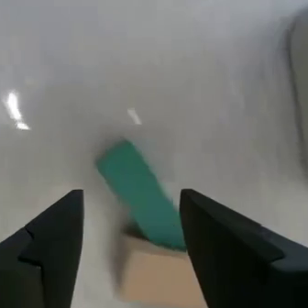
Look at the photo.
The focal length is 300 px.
**Question:** What horizontal-and-vertical displacement aligns the gripper with the pale tan block @ (160, 272)? No need to be exact.
**Answer:** right by 0.02 m; down by 0.06 m

**Question:** Report fingertip-to-green block @ (139, 204) range. No need to be exact.
**Answer:** ~0.06 m

**Question:** How far forward of the tool tip is the pale tan block @ (160, 272), along the tool axis? No need to be exact.
**Answer:** ~0.04 m

